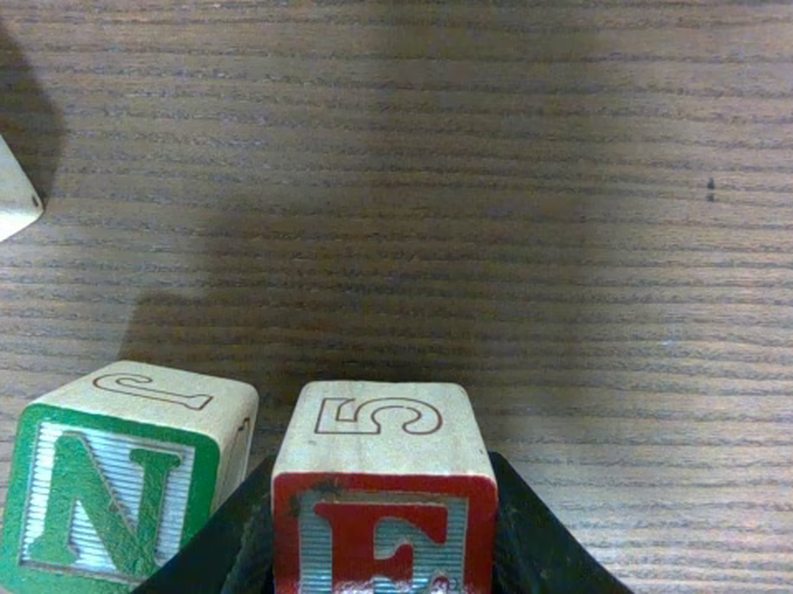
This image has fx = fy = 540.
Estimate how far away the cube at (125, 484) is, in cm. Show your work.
True size ≈ 3.0 cm
Opposite edges: (13, 467), (222, 499)
Size in pixels = sqrt((222 - 13)^2 + (499 - 467)^2) = 211 px
Distance = focal length * true size / size in pixels = 540 * 3.0 / 211 = 7.7 cm
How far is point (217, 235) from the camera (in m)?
0.104
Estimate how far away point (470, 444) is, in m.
0.078
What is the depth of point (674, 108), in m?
0.104
